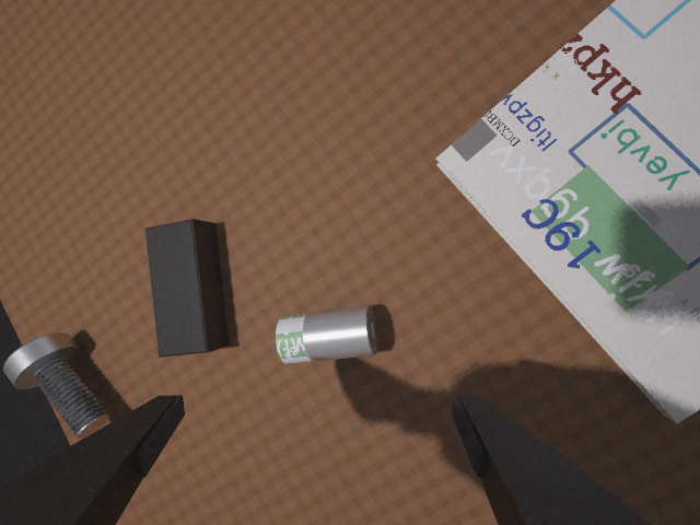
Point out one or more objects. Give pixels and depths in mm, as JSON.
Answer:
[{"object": "bolt", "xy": [57, 380], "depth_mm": 240}, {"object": "block", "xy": [186, 288], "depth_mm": 220}, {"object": "battery", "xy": [327, 335], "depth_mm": 197}]

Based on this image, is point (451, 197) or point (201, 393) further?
point (201, 393)

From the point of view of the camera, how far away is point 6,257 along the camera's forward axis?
0.29 meters

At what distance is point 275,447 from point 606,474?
0.571 feet

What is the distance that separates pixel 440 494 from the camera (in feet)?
0.68

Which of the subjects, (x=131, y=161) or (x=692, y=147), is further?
(x=131, y=161)

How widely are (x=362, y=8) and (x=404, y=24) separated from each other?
27mm

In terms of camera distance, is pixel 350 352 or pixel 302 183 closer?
pixel 350 352

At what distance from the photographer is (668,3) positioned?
17.3 cm

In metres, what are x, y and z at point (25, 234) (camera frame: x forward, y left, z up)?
(0.282, 0.235, 0.020)

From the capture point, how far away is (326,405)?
0.733ft

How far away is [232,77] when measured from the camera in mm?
242

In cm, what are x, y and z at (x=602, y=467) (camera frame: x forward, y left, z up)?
(18.8, -12.2, -10.0)

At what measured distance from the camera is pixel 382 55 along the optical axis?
21.9 centimetres

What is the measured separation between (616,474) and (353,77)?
0.807 feet

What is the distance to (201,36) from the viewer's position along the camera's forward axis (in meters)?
0.25

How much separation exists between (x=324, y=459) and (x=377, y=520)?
0.04 m

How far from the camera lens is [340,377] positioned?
22.1 centimetres
